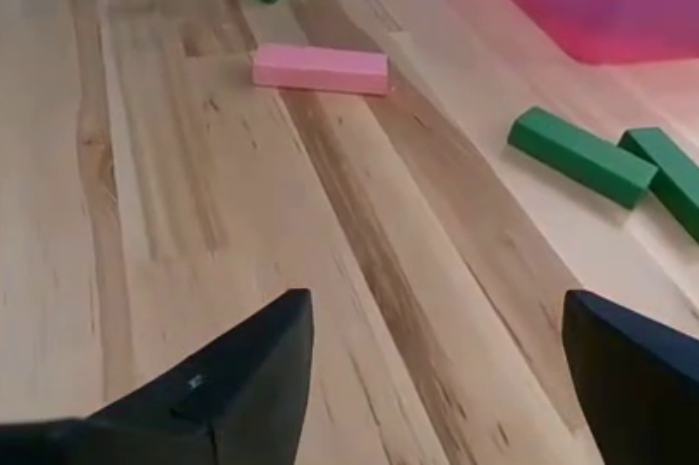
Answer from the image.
Operator: If this image were mirrored top-to-bottom, would the green block @ [581, 155] then be to the right or left of the pink block @ [291, 67]?
Robot: right
Operator: If the image were rotated 180 degrees, which side of the pink block @ [291, 67] would the green block @ [581, 155] be on, right or left?
Robot: left
Operator: With a dark bar growing down from the image's top, would the green block @ [581, 155] stay uncovered longer than the pink block @ [291, 67]?
Robot: yes
